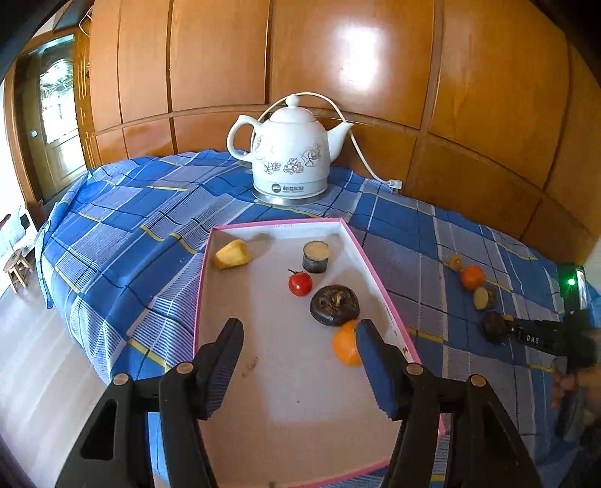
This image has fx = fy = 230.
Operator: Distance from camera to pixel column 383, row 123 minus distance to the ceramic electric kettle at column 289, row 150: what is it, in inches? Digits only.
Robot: 3.3
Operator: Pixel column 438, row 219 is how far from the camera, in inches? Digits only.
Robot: 16.8
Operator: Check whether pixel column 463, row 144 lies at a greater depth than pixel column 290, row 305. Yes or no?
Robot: yes
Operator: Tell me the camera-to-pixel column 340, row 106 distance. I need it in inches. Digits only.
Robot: 17.1
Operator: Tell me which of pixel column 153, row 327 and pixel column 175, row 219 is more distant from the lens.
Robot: pixel column 175, row 219
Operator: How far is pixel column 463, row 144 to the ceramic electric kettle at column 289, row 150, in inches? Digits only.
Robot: 15.6
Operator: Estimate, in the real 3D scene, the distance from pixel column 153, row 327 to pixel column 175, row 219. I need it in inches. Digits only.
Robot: 8.5
